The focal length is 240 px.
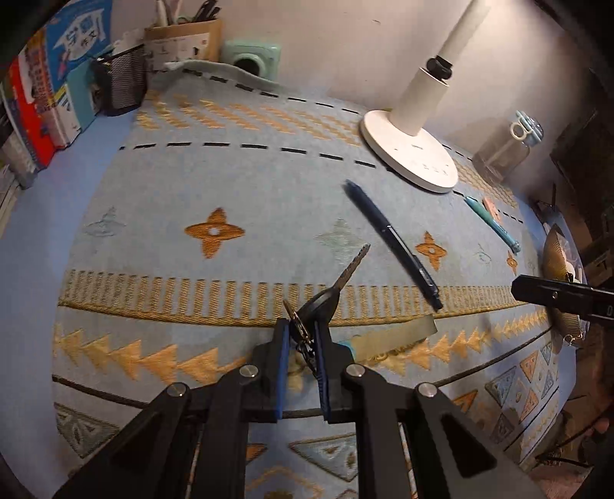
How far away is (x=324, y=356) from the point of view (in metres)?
0.088

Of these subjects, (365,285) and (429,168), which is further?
(429,168)

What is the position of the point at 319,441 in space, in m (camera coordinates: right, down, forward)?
(0.012, 0.114, 0.121)

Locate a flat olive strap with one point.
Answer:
[391, 334]

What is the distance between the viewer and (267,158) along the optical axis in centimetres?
20.8

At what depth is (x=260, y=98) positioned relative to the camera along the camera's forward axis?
0.834ft

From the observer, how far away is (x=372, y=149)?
0.838 feet

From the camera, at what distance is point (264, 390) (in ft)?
0.237

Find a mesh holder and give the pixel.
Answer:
(122, 82)

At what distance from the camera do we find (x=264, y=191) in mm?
190

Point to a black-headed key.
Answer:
(331,291)

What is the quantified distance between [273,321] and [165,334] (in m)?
0.072

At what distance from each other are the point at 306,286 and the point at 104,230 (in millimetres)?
171

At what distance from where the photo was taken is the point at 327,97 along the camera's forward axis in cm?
29.2

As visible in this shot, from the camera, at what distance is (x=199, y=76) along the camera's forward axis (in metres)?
0.188

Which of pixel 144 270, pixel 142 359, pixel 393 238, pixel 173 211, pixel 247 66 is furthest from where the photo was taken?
pixel 247 66

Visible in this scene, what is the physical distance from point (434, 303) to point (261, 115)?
273 mm

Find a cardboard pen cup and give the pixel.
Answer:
(184, 38)

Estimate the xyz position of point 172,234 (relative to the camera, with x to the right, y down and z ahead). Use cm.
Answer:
(-9.5, -2.2, 15.6)

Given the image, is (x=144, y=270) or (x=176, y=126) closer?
(x=144, y=270)

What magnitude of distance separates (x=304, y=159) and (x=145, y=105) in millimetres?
206
